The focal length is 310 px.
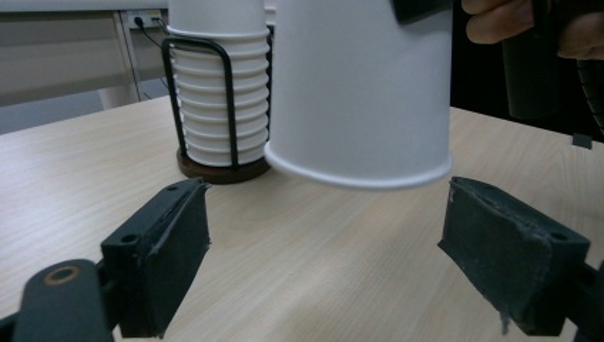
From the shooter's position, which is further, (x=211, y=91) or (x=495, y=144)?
(x=495, y=144)

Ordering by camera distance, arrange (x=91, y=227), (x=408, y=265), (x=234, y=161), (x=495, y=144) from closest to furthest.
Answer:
1. (x=408, y=265)
2. (x=91, y=227)
3. (x=234, y=161)
4. (x=495, y=144)

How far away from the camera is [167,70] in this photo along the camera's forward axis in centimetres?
26.4

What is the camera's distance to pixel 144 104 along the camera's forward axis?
46.1cm

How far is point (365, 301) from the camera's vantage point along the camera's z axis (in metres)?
0.194

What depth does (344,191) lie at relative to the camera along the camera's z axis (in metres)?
0.290

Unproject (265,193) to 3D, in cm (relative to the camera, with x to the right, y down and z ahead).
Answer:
(-3.4, 2.0, 28.5)

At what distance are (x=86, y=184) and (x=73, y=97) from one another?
122.5 centimetres

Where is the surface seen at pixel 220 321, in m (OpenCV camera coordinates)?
(-0.048, 0.087, 0.180)

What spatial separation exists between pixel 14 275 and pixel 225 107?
0.602ft

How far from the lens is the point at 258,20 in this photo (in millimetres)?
252

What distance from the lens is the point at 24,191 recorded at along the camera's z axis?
0.275 metres

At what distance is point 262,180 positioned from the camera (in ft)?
0.994

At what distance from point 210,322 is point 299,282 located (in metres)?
0.059

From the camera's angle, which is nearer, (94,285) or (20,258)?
(94,285)

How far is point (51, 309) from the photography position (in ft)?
0.166

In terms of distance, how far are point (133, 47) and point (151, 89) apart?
176 mm

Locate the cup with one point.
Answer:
[359, 91]
